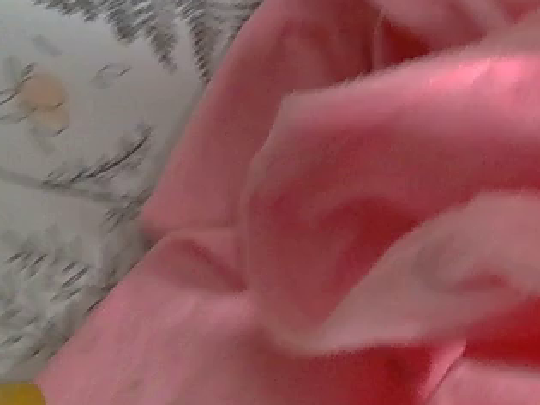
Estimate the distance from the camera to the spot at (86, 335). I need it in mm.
157 mm
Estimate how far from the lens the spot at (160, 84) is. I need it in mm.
198 mm
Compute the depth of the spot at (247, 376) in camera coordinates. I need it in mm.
166 mm
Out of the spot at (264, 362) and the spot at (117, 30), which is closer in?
The spot at (264, 362)
